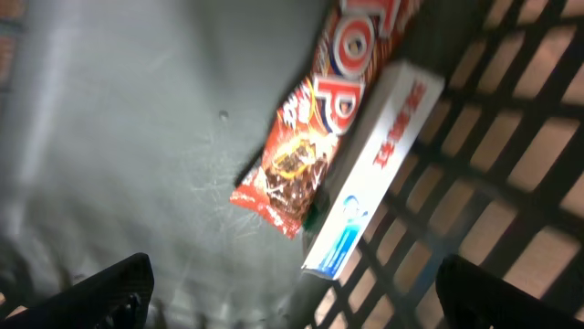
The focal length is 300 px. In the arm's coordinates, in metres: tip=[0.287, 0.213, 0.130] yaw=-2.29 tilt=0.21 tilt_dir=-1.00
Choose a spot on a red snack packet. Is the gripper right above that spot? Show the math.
Red snack packet: pixel (306, 137)
Where the gripper would land: (283, 177)
Offset right in the image: about 0.014 m
Offset up in the image: about 0.025 m
Image right, in the arm's axes = (cos(yaw), sin(yaw)) = (cos(-2.29), sin(-2.29)) = (-0.659, -0.752)
Image up, in the arm's axes = (-sin(yaw), cos(yaw)) = (0.752, -0.659)
Move = offset right * image right + offset up * image up = 0.014 * (-0.659, -0.752) + 0.025 * (0.752, -0.659) = (0.010, -0.027) m
Target = tip + move = (0.287, 0.213) + (0.010, -0.027) = (0.297, 0.186) m
Length of the move = sqrt(0.010^2 + (-0.027)^2) = 0.029 m
Lined up (within 0.02 m)? 0.029 >= 0.02, so no
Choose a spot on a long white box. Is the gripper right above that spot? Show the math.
Long white box: pixel (379, 164)
Where the gripper would land: (283, 177)
Offset right in the image: about 0.049 m
Offset up in the image: about 0.017 m
Image right, in the arm's axes = (cos(yaw), sin(yaw)) = (cos(-2.29), sin(-2.29)) = (-0.659, -0.752)
Image up, in the arm's axes = (-sin(yaw), cos(yaw)) = (0.752, -0.659)
Move = offset right * image right + offset up * image up = 0.049 * (-0.659, -0.752) + 0.017 * (0.752, -0.659) = (-0.020, -0.048) m
Target = tip + move = (0.287, 0.213) + (-0.020, -0.048) = (0.267, 0.165) m
Length of the move = sqrt((-0.020)^2 + (-0.048)^2) = 0.052 m
Lined up (within 0.02 m)? 0.052 >= 0.02, so no
